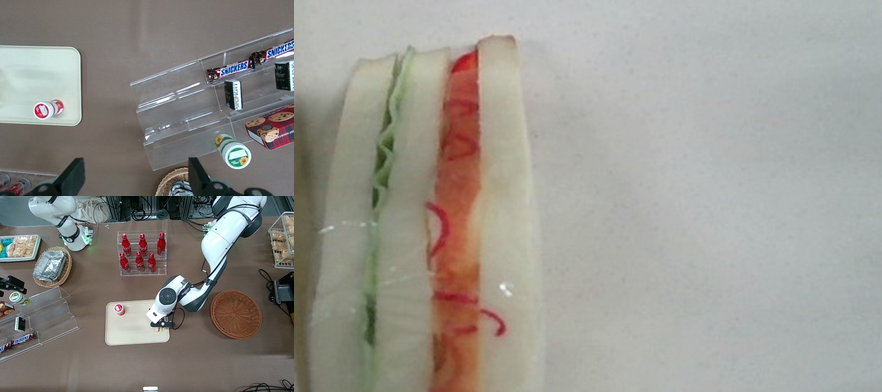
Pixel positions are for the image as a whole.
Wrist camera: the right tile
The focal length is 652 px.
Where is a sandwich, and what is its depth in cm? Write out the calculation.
Pixel: (425, 294)
Opposite edges: (311, 316), (541, 316)
Size in the image = 541 - 311 = 230 px
Real size: about 4.8 cm
Distance = focal length * real size / size in the image = 652 * 4.8 / 230 = 13.6 cm
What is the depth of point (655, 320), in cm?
21.7
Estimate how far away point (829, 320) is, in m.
0.222
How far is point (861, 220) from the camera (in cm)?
21.5
